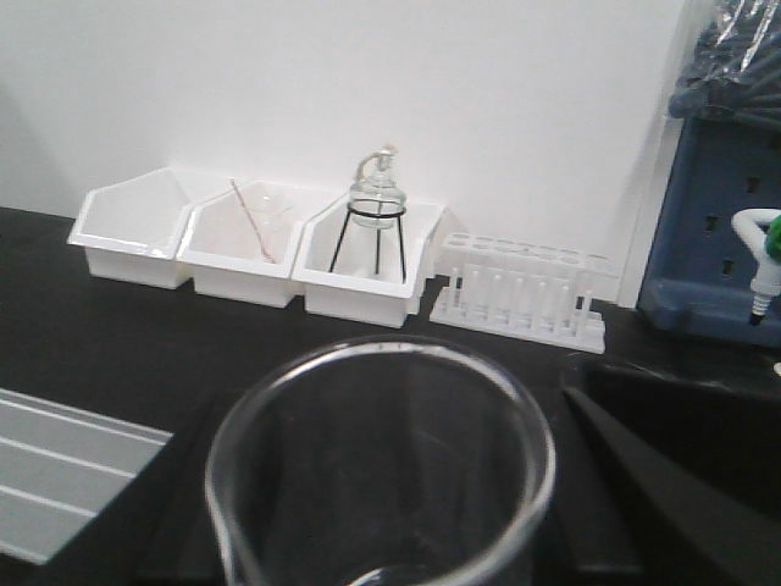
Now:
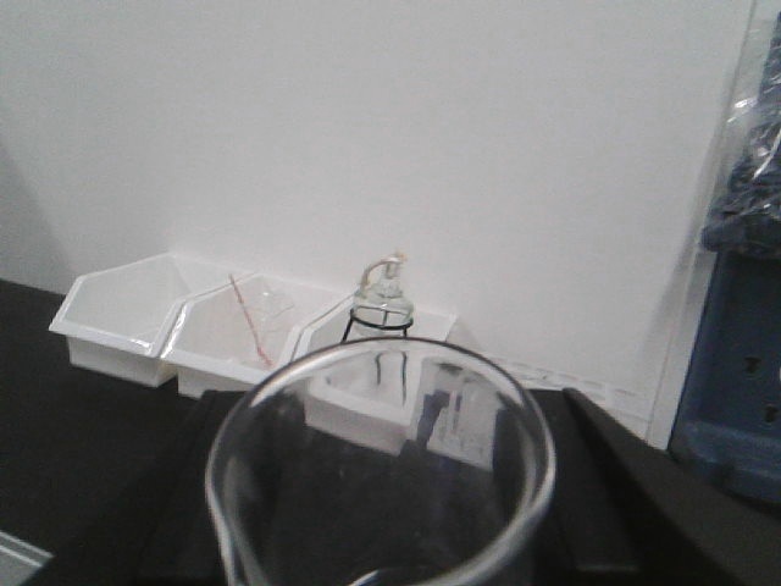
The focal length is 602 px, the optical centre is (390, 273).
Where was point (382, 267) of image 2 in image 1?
[375, 160]
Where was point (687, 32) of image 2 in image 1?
out of view
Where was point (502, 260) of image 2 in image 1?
[484, 147]
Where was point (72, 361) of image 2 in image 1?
[92, 272]
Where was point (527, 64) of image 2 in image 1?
out of view
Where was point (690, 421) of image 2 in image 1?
[656, 279]
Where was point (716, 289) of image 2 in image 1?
[680, 157]
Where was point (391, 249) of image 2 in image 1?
[382, 142]
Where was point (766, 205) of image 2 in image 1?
[726, 69]
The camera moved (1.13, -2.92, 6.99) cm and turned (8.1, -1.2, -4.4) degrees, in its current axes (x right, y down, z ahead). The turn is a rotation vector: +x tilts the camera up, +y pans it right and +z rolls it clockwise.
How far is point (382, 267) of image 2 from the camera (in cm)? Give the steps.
In image 1: (375, 160)
Lens distortion: small
Corrected for the turn = (375, 160) rotated by (-8.1, 1.2, 4.4) degrees = (393, 246)
Disparity in y = 246 - 267 = -21 px
Pixels from centre = 246 - 273 = -27 px
Depth = (focal length × move down - pixels from centre × move ahead) / disparity = (602 × (-2.92) - (-27) × 6.99) / (-21) = (-1757.84 - (-188.73)) / (-21) = -1569.11 / (-21) = 74.7 cm
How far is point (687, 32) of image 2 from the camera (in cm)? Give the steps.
In image 1: out of view, so can't triangulate
Estimated depth ≈ 71.6 cm
